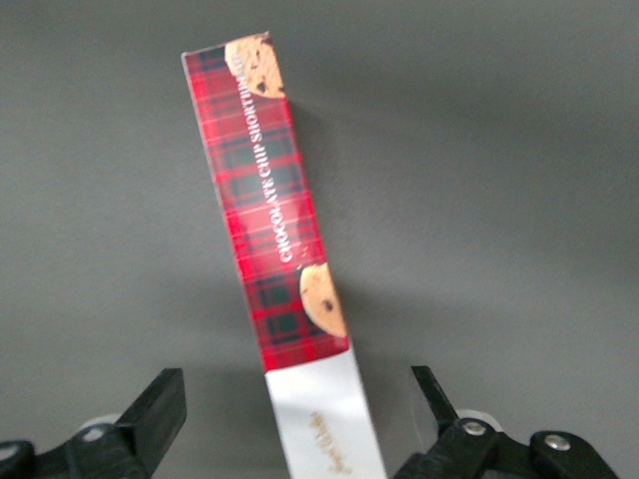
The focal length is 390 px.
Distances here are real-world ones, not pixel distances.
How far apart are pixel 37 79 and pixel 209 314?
0.19 m

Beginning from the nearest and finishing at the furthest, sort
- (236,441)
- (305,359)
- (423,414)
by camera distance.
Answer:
(423,414) → (305,359) → (236,441)

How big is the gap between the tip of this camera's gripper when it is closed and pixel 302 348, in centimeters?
0.9

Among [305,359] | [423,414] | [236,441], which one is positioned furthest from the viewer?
[236,441]

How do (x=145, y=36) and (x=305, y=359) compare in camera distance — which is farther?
(x=145, y=36)

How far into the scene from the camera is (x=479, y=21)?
0.26 meters

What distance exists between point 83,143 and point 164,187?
6.2cm

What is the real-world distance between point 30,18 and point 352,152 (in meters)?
0.23

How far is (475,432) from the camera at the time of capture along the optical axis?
0.10m

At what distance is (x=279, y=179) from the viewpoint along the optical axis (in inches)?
6.58

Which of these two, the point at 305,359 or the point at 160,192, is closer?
the point at 305,359

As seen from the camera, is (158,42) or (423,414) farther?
(158,42)

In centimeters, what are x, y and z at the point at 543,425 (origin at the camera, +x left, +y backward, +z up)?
(-14.4, -25.0, -11.7)

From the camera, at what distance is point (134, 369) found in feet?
0.82

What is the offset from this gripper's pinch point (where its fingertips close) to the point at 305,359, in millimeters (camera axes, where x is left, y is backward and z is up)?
(-5, -3, 3)

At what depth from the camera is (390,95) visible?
25.5 centimetres

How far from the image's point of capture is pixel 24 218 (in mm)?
253

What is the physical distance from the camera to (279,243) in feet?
0.55

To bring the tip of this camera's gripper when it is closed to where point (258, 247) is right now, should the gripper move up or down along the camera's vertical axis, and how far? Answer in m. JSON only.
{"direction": "up", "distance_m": 0.051}

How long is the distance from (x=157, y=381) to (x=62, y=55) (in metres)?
0.24

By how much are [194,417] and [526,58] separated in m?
0.32

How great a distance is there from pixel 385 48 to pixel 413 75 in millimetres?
26

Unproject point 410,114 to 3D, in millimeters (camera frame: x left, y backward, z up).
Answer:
(-58, -254, 86)

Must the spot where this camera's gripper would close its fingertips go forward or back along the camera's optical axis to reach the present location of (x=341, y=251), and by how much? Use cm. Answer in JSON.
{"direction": "forward", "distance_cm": 8.9}

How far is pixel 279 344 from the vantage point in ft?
0.55

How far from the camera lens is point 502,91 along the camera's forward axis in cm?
25.4

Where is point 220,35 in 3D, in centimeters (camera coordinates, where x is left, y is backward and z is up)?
(6.8, -25.6, 13.9)
